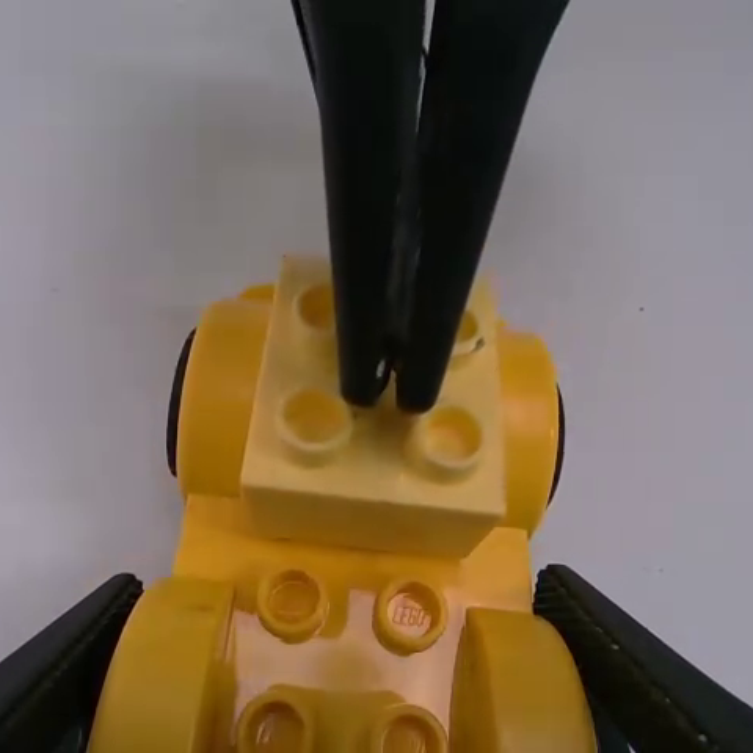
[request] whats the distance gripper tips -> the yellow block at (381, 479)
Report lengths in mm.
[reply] Approximately 30mm
